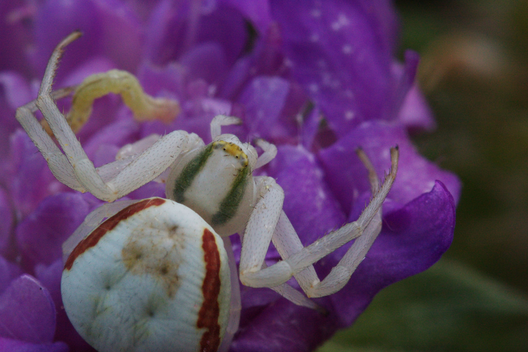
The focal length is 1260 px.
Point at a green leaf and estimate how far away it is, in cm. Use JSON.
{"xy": [448, 316], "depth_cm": 6.9}
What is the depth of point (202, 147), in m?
0.059
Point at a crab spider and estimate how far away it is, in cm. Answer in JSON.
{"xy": [178, 237], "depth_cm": 5.4}
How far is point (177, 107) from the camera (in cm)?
5.9
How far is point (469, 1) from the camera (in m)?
0.086
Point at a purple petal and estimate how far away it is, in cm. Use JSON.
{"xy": [337, 53], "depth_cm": 5.9}
